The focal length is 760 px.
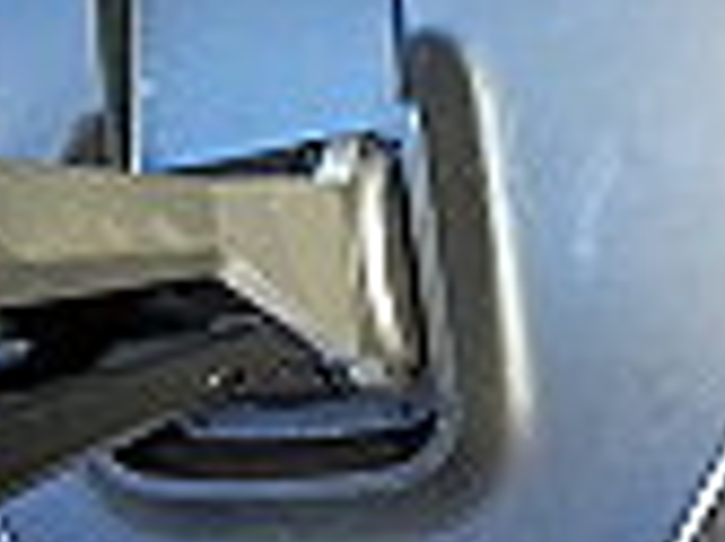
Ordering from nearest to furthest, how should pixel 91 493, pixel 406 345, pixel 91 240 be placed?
pixel 91 240 → pixel 406 345 → pixel 91 493

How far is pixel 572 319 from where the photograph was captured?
1.255ft

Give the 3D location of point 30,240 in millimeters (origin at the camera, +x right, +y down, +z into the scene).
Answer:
(-73, -7, 161)

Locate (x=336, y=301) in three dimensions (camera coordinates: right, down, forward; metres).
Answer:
(-0.011, 0.013, 0.315)

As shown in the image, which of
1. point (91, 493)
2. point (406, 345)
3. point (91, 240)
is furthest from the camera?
point (91, 493)

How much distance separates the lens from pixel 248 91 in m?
0.47

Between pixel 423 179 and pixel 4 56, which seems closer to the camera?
pixel 423 179

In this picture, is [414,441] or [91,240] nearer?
[91,240]

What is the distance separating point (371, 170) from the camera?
34.4cm

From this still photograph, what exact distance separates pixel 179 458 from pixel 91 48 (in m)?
0.26

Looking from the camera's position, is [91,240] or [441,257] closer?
[91,240]

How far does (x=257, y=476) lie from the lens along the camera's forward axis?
1.332 feet

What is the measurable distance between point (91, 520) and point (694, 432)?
341 millimetres

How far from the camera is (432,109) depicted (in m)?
0.41

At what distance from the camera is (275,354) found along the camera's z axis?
0.937ft

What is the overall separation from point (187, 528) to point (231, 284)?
9.22 inches

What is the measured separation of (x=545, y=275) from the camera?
0.39 metres

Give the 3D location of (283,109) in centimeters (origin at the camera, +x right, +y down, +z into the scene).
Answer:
(-4.8, -9.7, 46.0)

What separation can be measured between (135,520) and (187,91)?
0.879ft

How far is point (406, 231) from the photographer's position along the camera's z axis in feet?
1.21

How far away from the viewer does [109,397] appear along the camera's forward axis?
0.20m

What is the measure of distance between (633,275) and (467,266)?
0.08 metres

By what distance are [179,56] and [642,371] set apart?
0.33m
